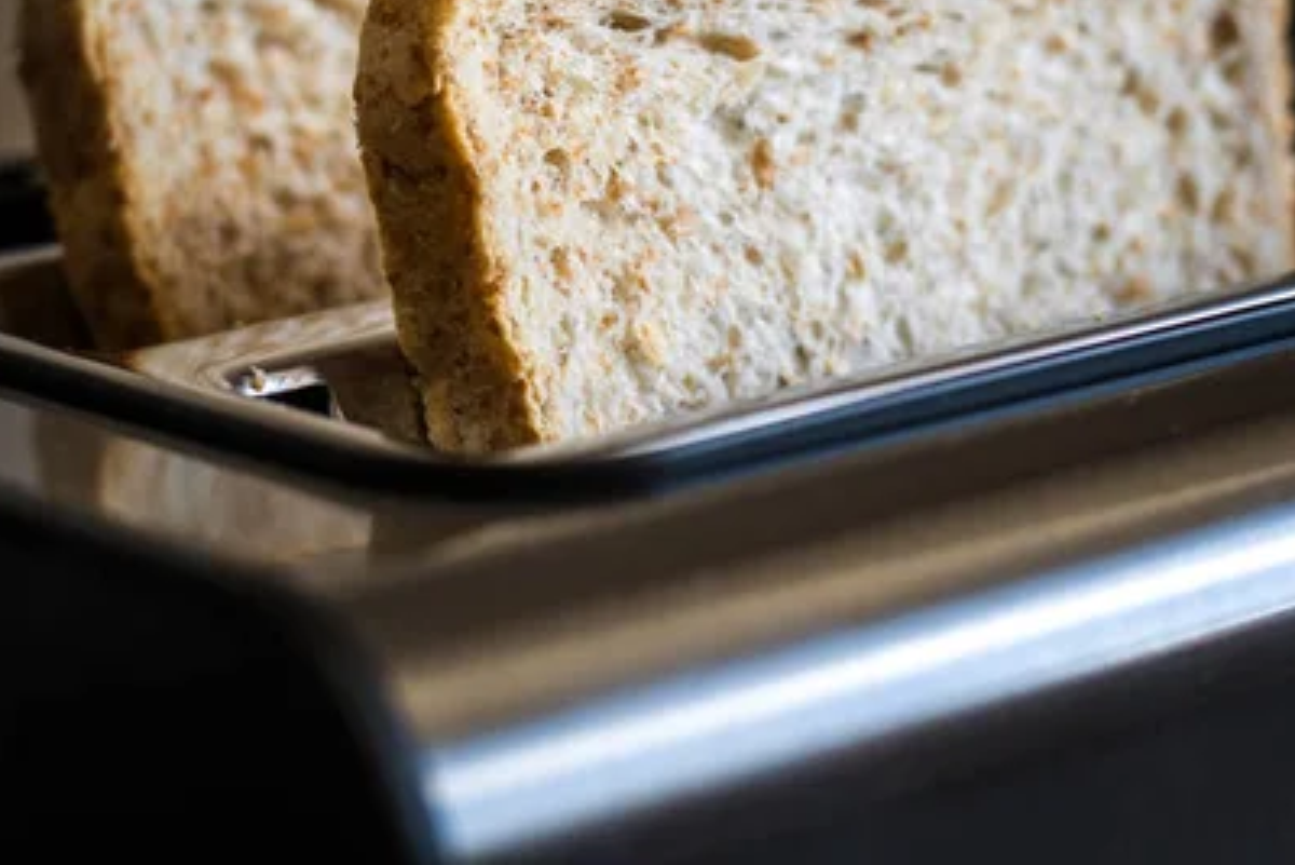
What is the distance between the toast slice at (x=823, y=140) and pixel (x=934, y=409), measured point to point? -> I'd say 0.067 m.
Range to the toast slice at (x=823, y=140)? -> The camera is 0.486 m from the toast slice at (x=823, y=140).
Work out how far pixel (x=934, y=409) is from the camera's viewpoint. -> The camera is 0.426 m from pixel (x=934, y=409).
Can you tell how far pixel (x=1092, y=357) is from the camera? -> It's roughly 0.441 m from the lens.
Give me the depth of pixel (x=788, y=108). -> About 0.483 m from the camera.
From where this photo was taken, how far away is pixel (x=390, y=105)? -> About 0.450 m.
